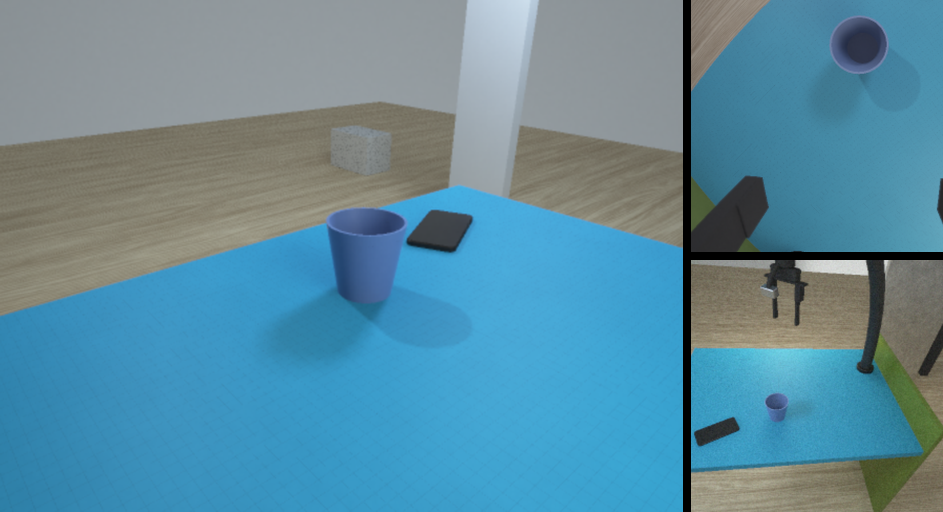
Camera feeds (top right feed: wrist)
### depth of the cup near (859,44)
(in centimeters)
About 41.9cm from the camera.

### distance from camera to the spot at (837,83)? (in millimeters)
449mm from the camera.

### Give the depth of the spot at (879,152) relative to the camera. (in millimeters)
462mm, roughly.

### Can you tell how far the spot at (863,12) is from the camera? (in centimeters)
40.6cm, roughly.

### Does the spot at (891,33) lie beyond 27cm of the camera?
Yep

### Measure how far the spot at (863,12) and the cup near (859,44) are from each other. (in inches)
Around 2.4in, point to point.

